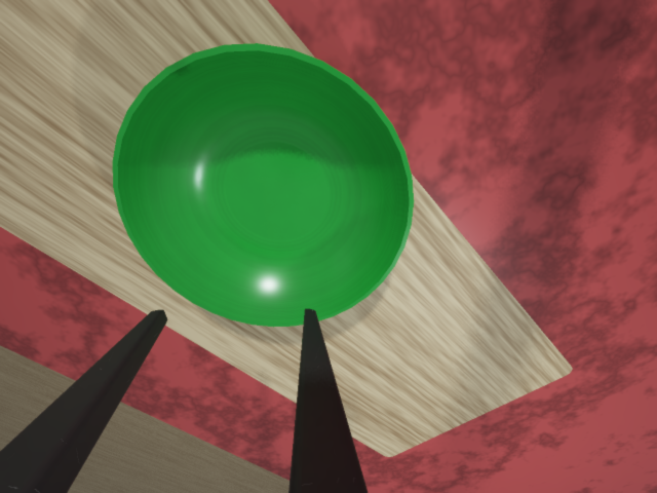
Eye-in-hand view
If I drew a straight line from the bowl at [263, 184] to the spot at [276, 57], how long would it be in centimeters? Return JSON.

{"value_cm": 9.4}

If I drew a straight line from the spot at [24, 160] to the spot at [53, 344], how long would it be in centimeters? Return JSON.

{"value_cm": 20.4}

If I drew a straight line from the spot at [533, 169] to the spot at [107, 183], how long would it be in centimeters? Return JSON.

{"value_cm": 33.0}

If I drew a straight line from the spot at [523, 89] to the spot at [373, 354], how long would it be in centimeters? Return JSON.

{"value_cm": 27.1}

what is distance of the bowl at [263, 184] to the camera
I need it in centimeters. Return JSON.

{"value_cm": 22.7}

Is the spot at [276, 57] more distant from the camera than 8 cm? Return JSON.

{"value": true}

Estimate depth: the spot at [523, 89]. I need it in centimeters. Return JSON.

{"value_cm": 20.1}

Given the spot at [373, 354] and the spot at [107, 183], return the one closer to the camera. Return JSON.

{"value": "spot at [107, 183]"}

